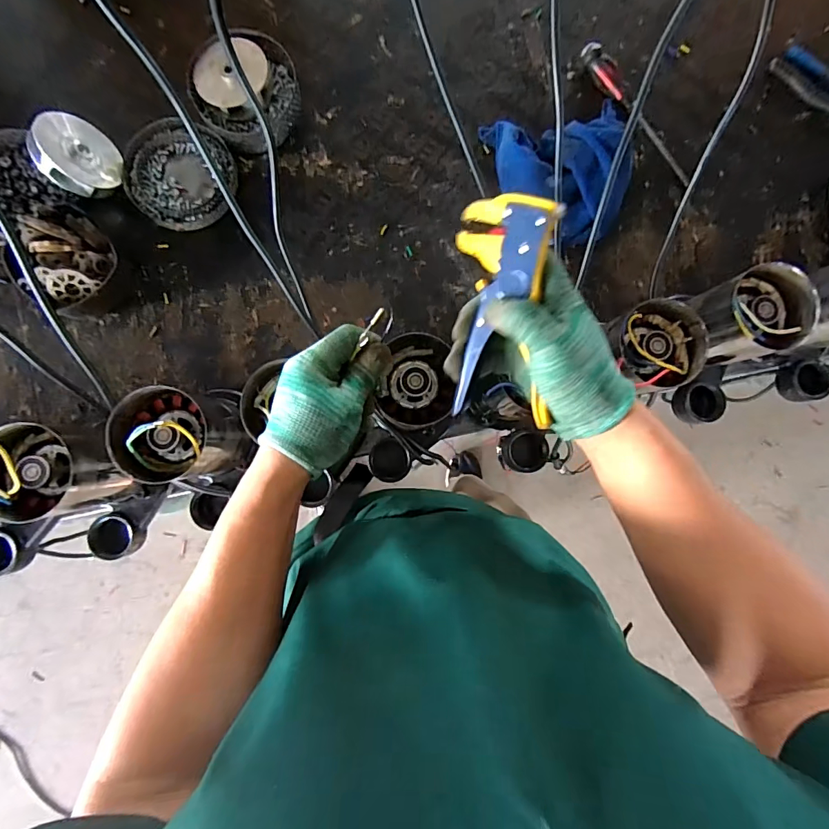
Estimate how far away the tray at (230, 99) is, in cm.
59.0
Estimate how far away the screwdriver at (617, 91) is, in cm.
62.0
